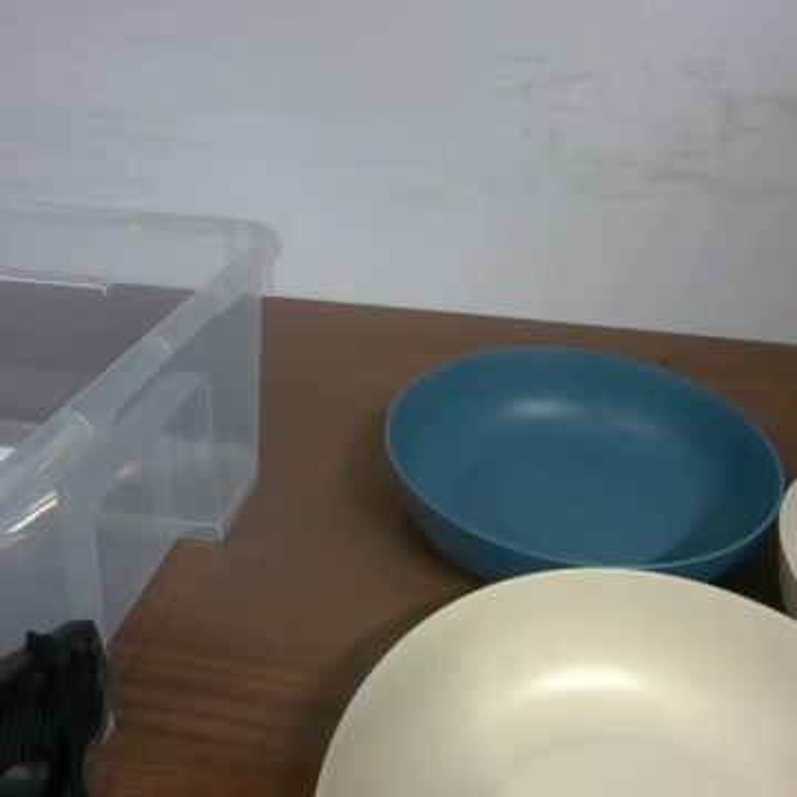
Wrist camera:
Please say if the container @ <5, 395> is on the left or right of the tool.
Left
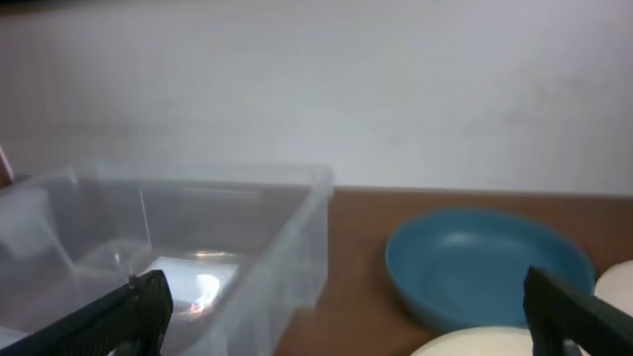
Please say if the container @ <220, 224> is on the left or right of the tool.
Left
